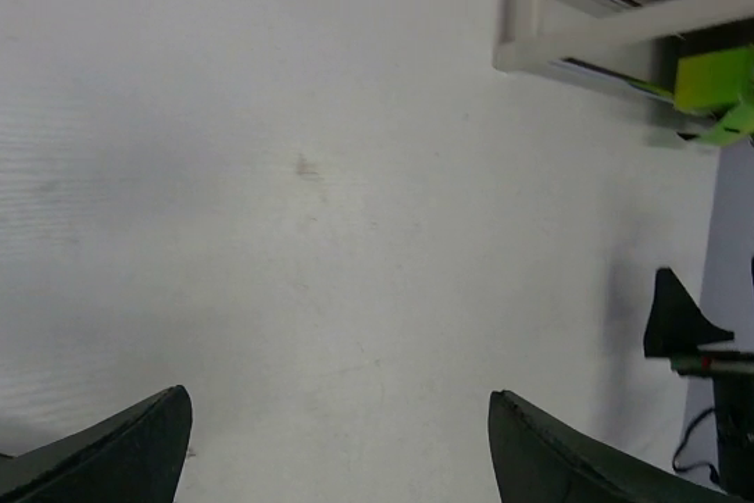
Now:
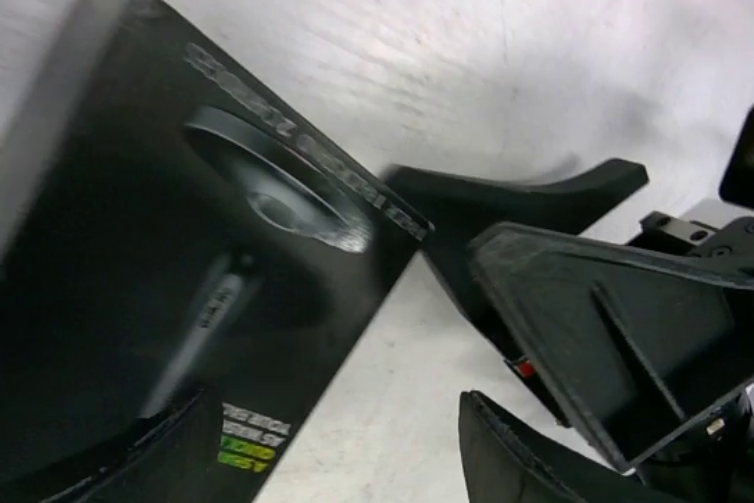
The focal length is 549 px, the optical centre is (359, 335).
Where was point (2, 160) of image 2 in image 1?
out of view
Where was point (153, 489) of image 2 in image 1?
on the gripper
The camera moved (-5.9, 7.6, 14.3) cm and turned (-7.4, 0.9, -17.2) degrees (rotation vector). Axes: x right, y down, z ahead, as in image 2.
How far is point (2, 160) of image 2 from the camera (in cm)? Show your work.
Match in image 1: out of view, so can't triangulate
Depth: about 14.4 cm
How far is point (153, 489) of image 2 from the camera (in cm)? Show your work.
Match in image 1: it moves with the camera, so can't triangulate
Depth: about 10.0 cm
